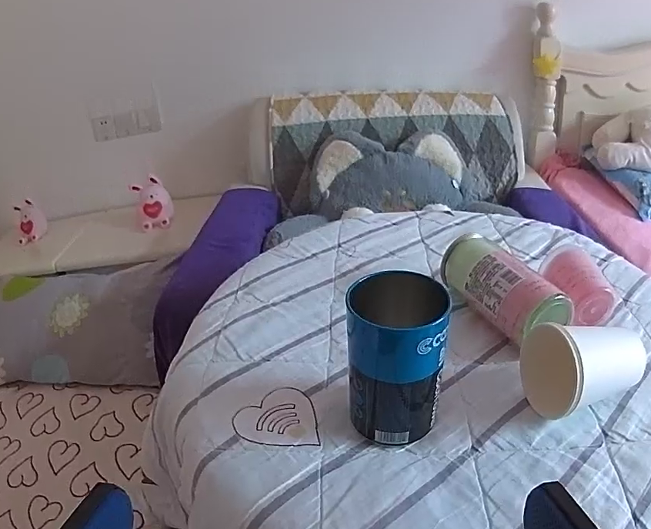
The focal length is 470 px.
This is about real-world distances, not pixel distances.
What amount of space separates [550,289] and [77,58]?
1.566 meters

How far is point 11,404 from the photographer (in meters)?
0.976

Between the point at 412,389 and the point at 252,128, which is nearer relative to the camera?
the point at 412,389

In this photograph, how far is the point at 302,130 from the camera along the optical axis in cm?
123.9

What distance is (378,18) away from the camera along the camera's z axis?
1.254m

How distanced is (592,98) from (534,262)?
1062 millimetres

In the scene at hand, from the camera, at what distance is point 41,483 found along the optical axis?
30.13 inches

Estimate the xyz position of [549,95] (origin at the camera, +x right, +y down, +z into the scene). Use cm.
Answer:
(65.9, -53.3, 125.7)

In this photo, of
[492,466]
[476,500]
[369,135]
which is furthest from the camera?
[369,135]

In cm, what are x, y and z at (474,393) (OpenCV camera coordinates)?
(12.0, 10.0, 35.7)

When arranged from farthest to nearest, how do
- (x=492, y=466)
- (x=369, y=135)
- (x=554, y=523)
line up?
(x=369, y=135) → (x=492, y=466) → (x=554, y=523)

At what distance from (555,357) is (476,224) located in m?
0.352

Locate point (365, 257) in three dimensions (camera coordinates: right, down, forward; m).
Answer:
(0.048, -0.009, 0.566)

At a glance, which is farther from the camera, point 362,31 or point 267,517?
point 362,31

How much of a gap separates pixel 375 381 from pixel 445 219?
0.411 m

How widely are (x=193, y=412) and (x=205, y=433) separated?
2.9 cm

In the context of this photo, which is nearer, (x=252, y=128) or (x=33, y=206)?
(x=252, y=128)

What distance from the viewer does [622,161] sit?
3.649ft

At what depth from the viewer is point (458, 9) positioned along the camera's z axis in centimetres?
121.7

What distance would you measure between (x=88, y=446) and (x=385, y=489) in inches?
32.06

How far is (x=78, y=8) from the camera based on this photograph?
1243 millimetres

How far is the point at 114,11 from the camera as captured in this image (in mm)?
1255

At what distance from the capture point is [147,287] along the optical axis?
1.083 meters
